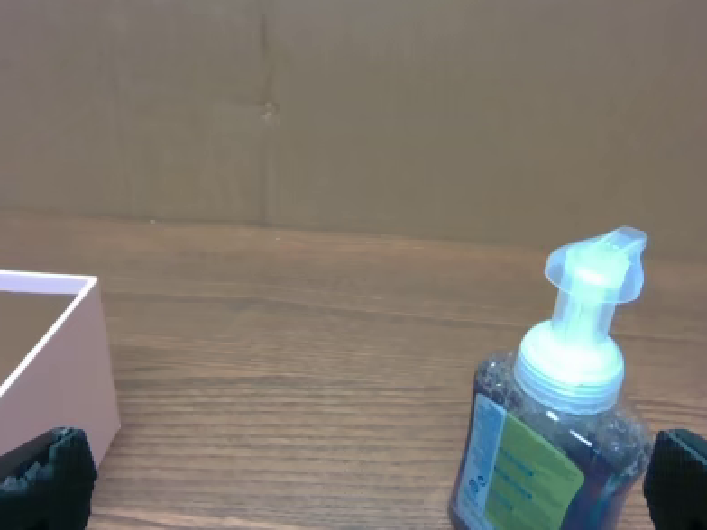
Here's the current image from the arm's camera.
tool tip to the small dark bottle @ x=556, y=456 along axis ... 11 centimeters
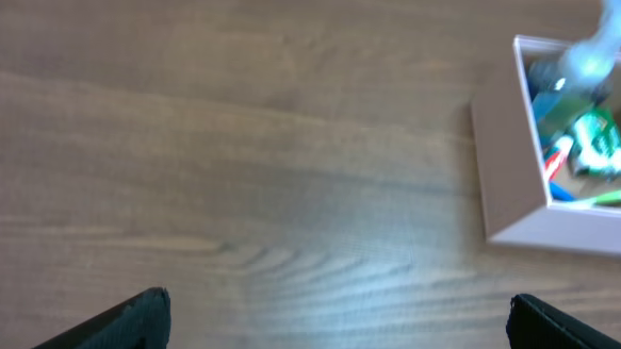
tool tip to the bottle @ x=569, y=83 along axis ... 26 centimeters
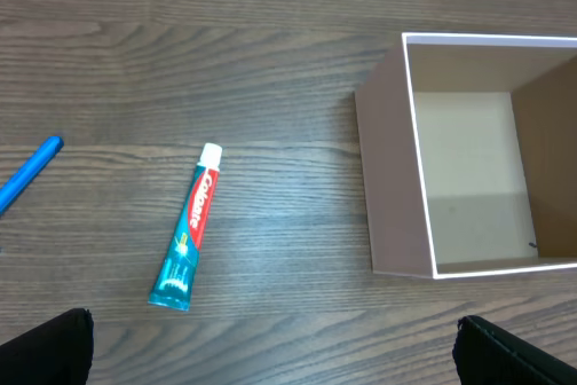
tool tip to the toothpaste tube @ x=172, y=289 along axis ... 18 centimeters
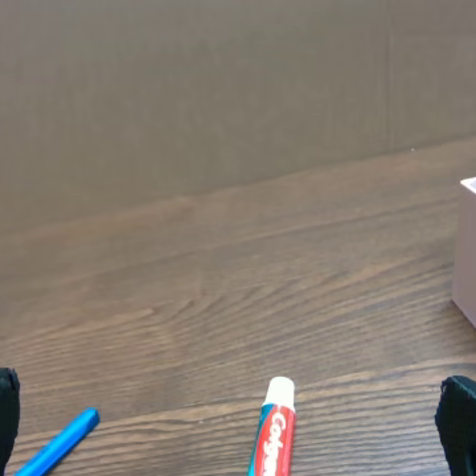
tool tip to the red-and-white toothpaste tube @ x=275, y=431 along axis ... 10 centimeters
